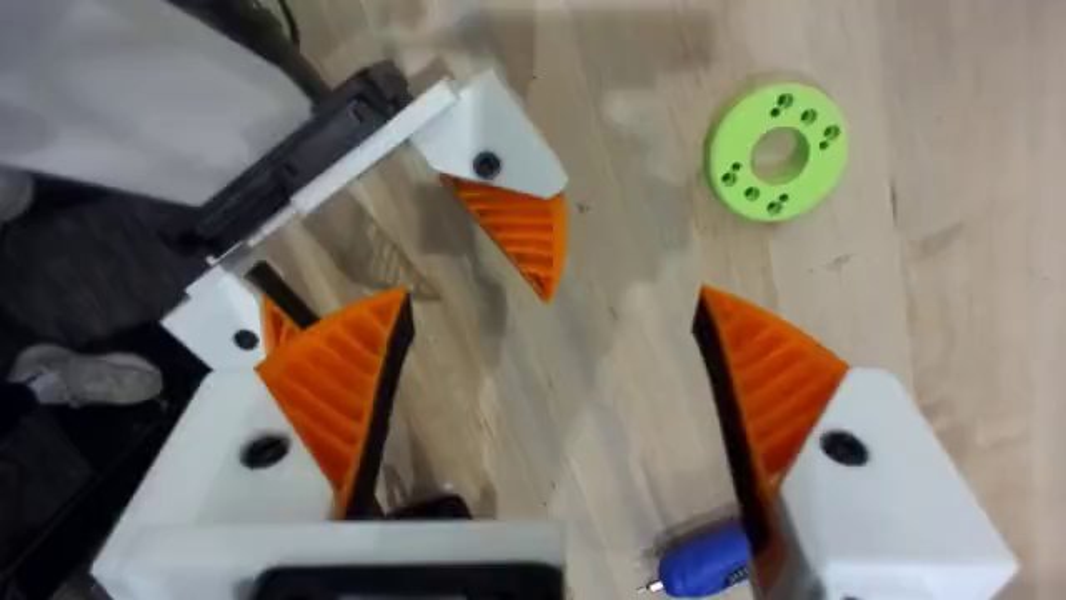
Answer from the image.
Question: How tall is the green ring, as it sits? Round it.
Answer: about 0.02 meters

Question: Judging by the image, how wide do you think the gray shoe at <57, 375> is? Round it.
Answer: about 0.11 meters

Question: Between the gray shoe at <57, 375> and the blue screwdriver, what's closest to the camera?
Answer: the blue screwdriver

